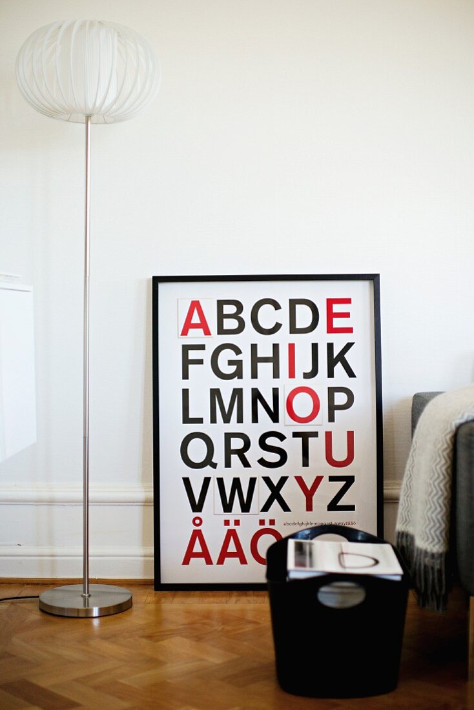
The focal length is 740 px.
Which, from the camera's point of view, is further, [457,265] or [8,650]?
[457,265]

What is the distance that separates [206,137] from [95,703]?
1.80 metres

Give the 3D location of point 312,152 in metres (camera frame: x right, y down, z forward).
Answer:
(0.26, -0.70, 2.55)

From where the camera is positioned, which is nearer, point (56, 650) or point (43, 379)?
point (56, 650)

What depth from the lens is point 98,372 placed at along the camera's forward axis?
2582 mm

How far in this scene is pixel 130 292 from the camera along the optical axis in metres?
2.58

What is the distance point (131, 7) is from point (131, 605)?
2.02 metres

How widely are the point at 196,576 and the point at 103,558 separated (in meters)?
0.34

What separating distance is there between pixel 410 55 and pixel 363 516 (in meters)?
1.60

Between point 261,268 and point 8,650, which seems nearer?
point 8,650

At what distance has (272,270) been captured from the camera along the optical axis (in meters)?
2.56

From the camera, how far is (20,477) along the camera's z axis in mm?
2607

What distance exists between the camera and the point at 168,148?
8.42 feet

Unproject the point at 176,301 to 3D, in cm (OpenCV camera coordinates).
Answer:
(-21, -18, 255)

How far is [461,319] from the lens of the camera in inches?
101

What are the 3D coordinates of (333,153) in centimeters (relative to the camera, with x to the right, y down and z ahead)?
(33, -70, 255)

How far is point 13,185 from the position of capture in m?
2.59

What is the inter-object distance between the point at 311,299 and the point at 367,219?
0.34 meters

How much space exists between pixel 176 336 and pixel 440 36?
1.38 metres

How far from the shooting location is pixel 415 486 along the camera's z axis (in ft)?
6.31

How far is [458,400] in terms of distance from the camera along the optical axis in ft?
6.03
